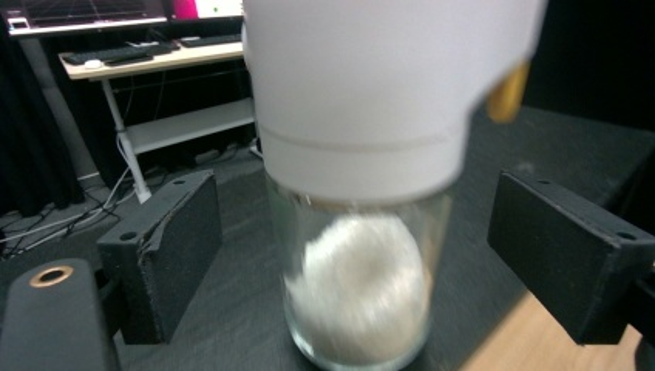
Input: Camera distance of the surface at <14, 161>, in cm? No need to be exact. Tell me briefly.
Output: In camera coordinates, the surface at <14, 161> has a depth of 144 cm.
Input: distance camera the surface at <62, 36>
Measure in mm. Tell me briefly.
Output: The surface at <62, 36> has a depth from the camera of 1252 mm.
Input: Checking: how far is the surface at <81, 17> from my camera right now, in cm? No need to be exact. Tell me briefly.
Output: The distance from the camera to the surface at <81, 17> is 126 cm.
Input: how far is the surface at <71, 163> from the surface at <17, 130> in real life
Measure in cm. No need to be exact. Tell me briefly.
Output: The distance separating the surface at <17, 130> and the surface at <71, 163> is roughly 24 cm.
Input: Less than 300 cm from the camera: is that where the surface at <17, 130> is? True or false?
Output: True.
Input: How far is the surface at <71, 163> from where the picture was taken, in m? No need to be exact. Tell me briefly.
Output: From the lens, the surface at <71, 163> is about 1.59 m away.
